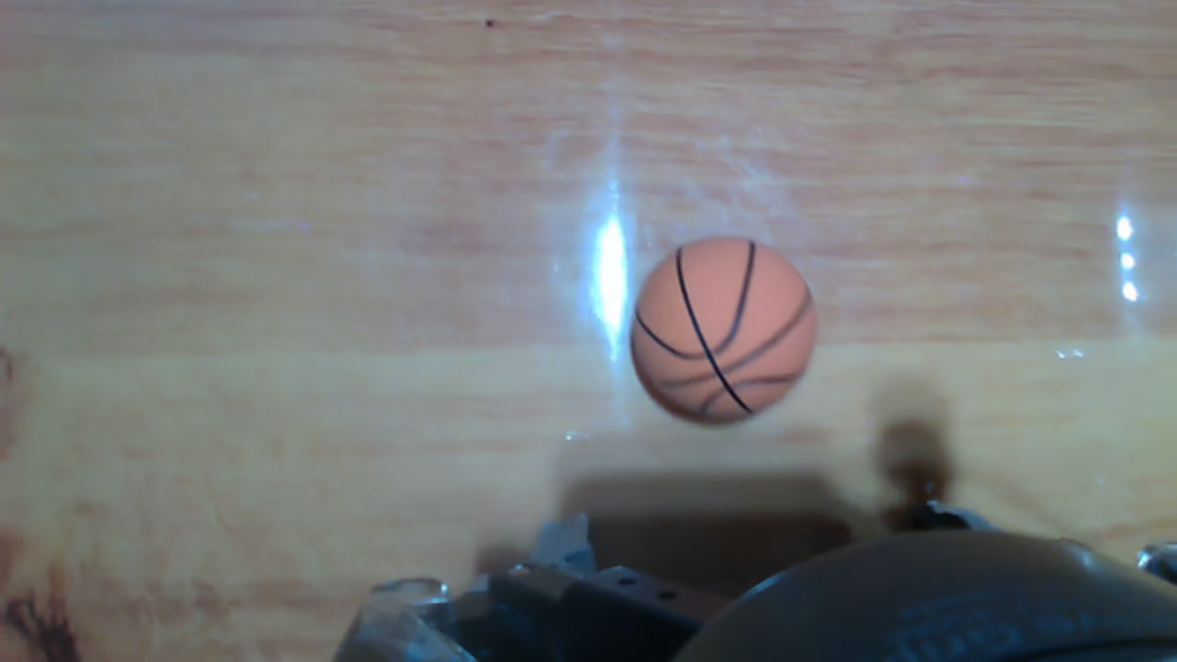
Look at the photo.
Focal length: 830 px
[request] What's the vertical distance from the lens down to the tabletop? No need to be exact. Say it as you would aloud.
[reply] Three hundred nine millimetres.
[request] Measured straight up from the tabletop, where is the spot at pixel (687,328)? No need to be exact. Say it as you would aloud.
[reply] Fifty-five millimetres.
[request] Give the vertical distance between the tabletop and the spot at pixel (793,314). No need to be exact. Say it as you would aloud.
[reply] Fifty-three millimetres.
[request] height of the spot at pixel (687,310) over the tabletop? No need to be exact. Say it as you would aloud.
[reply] Fifty-four millimetres.
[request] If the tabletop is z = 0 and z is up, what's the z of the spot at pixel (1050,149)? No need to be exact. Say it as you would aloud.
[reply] Zero millimetres.
